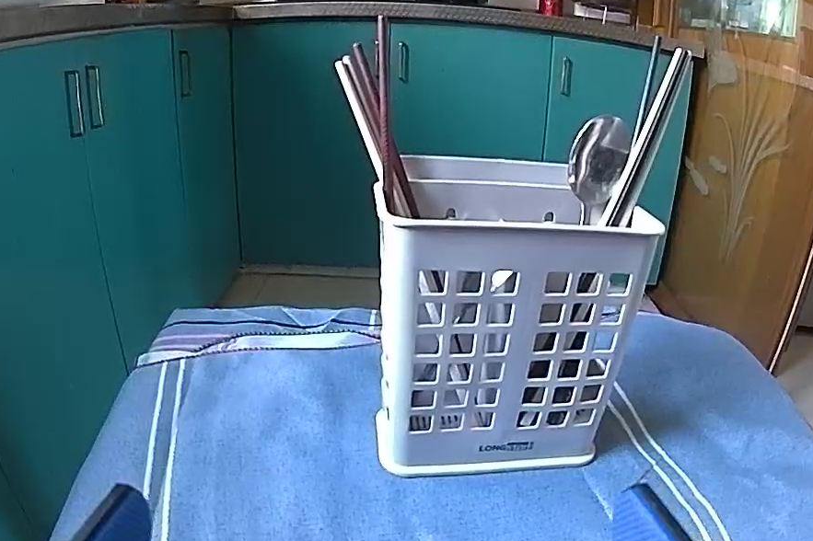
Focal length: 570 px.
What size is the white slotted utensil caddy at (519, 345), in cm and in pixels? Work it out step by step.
Physical size ≈ 18.0 cm
Edge pixels: (519, 161), (520, 469)
Apparent size = √((520 − 519)² + (469 − 161)²) = 308 px
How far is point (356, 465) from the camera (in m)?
0.328
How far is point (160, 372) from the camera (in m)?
0.396
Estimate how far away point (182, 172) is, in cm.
112.3
